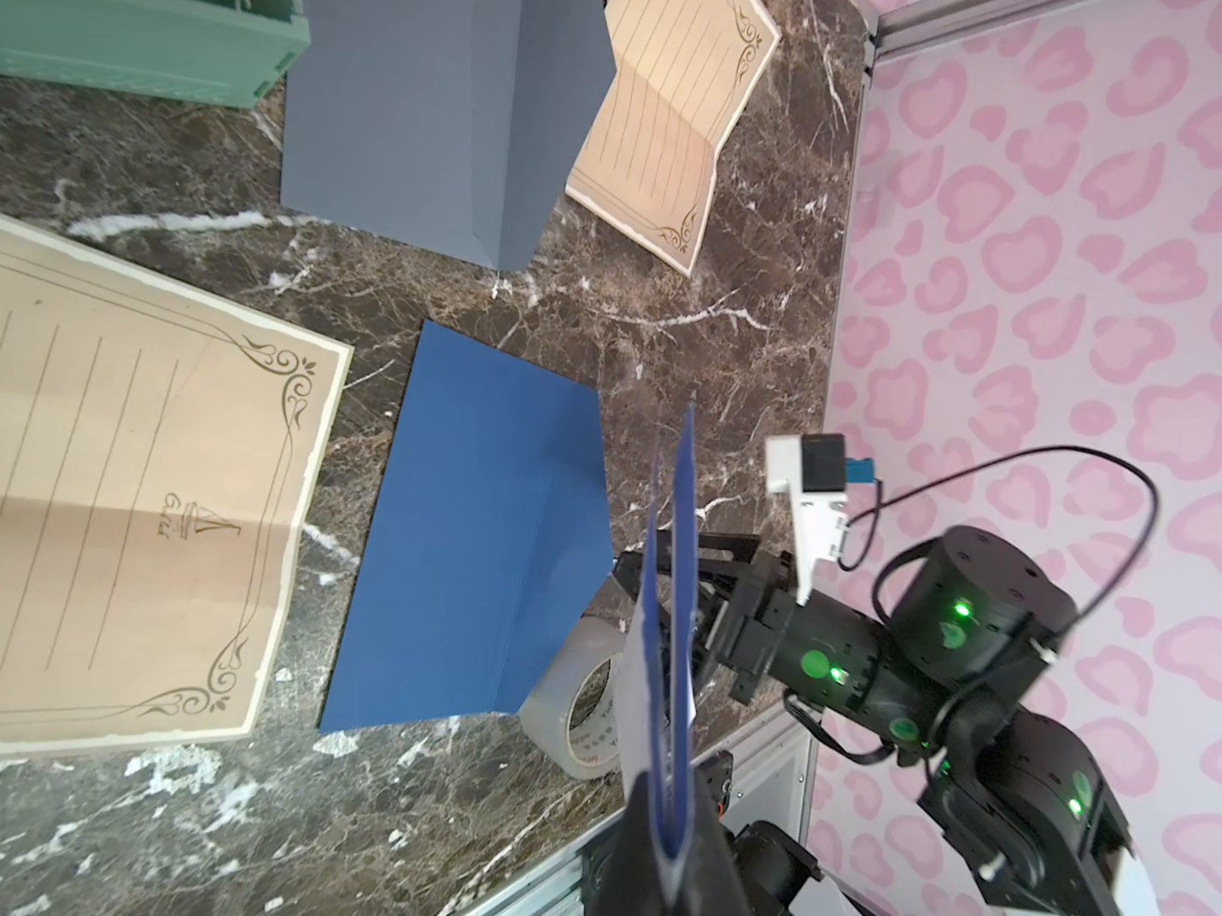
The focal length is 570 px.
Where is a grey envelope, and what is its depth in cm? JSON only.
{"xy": [448, 84], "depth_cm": 30.2}
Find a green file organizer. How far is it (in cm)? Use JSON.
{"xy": [158, 31], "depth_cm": 17.4}
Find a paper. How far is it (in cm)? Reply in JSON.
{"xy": [78, 603], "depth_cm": 22.8}
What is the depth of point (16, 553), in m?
0.22
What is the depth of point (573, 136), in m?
0.33
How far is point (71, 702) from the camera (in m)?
0.23
